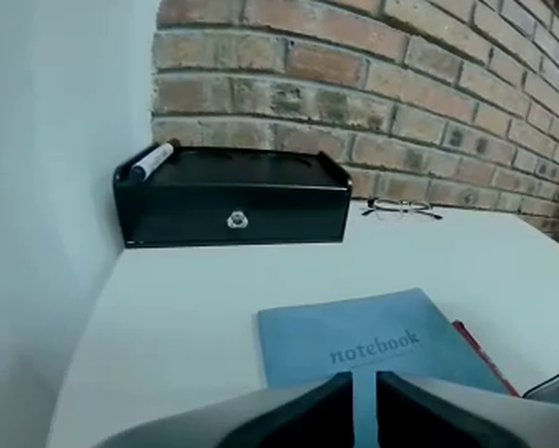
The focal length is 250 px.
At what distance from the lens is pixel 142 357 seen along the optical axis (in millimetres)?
156

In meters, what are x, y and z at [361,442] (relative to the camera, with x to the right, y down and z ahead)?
(0.035, 0.112, 0.097)

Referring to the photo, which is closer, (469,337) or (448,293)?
(469,337)

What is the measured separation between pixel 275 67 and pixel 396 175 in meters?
0.268

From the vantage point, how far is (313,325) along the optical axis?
172 mm

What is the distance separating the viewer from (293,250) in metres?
0.277

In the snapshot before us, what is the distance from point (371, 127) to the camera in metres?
0.378

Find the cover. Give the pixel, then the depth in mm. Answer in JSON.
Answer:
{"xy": [358, 342], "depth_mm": 156}

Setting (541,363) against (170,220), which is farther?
(170,220)

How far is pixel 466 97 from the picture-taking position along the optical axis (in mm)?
359

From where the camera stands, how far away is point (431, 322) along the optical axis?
16.6 cm

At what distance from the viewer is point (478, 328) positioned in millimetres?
166

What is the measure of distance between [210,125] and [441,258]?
36.1cm

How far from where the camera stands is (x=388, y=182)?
42.4 centimetres

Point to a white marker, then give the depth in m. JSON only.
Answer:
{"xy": [147, 164], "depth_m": 0.244}

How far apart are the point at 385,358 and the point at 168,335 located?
152 mm

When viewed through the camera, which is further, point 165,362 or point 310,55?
point 310,55

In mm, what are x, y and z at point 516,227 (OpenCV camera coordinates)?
(525, -6, 404)

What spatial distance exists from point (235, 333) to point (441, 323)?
162 millimetres
